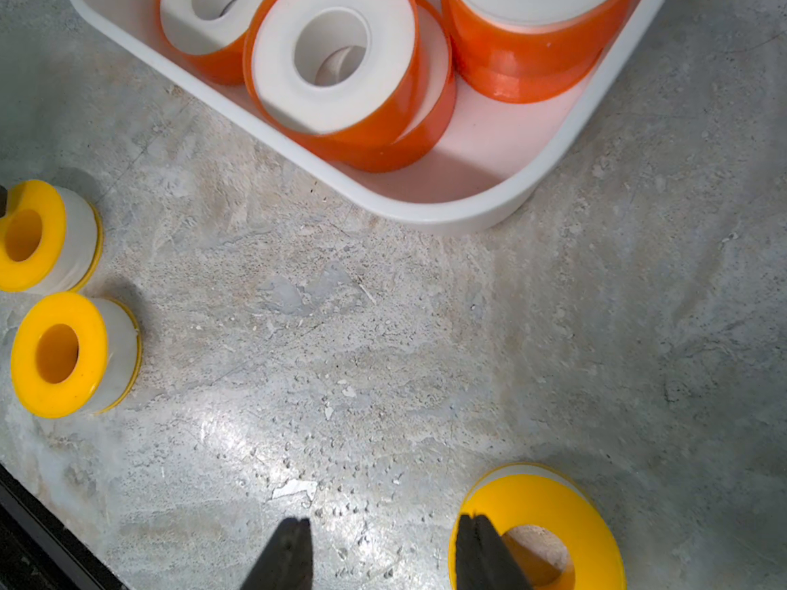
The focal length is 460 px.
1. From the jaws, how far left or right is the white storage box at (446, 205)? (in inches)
0.8 inches right
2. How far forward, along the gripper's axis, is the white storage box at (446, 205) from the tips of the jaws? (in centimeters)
7.2 centimeters
